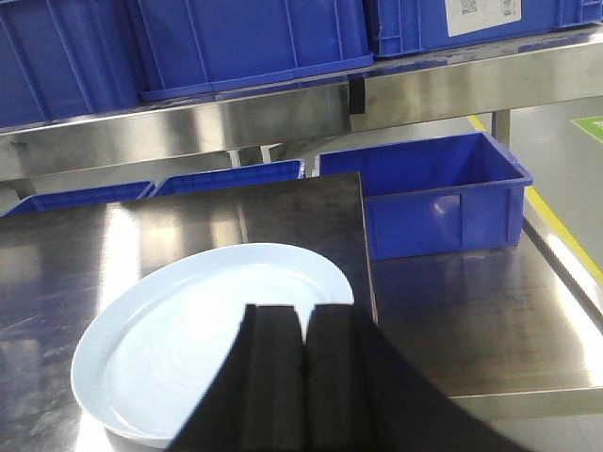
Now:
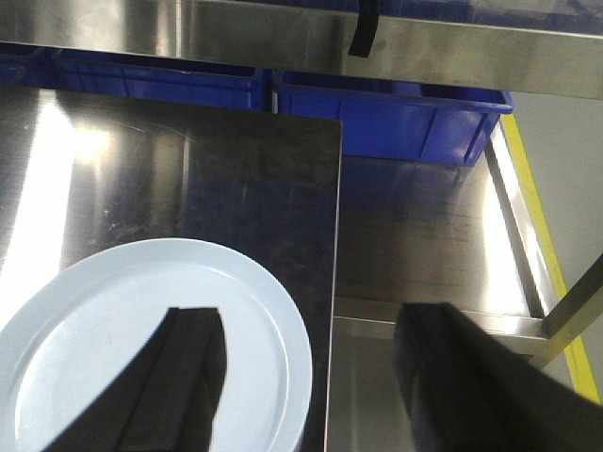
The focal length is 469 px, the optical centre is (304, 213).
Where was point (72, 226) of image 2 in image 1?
[149, 266]
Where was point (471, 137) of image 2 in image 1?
[503, 215]
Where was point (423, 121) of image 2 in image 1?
[453, 209]
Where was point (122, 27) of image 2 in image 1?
[178, 136]
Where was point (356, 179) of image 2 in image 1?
[405, 277]
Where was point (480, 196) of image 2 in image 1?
[533, 268]
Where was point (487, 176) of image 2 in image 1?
[534, 251]
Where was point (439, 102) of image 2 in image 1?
[461, 188]
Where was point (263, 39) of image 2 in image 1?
[282, 118]
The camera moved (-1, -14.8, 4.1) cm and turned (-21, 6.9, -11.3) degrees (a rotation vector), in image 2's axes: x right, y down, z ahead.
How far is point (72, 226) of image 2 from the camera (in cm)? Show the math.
Same point in image 1: (149, 266)
Lens distortion: small
With the camera's turn undone = (149, 266) rotated by (21, -6.9, 11.3) degrees = (85, 49)
Parallax in y = 49 − 226 = -177 px
Pixels from centre = 49 − 213 = -164 px
Depth = (focal length × move down − pixels from centre × move ahead) ÷ parallax = (469 × (-14.8) − (-164) × 4.1) ÷ (-177) = (-6941.2 − (-672.4)) ÷ (-177) = -6268.8 ÷ (-177) = 35.4 cm
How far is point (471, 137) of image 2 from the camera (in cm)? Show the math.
Same point in image 1: (503, 215)
Lens distortion: small
With the camera's turn undone = (503, 215) rotated by (21, -6.9, 11.3) degrees = (460, 75)
Parallax in y = 75 − 137 = -62 px
Pixels from centre = 75 − 213 = -138 px
Depth = (focal length × move down − pixels from centre × move ahead) ÷ parallax = (469 × (-14.8) − (-138) × 4.1) ÷ (-62) = (-6941.2 − (-565.8)) ÷ (-62) = -6375.4 ÷ (-62) = 102.8 cm
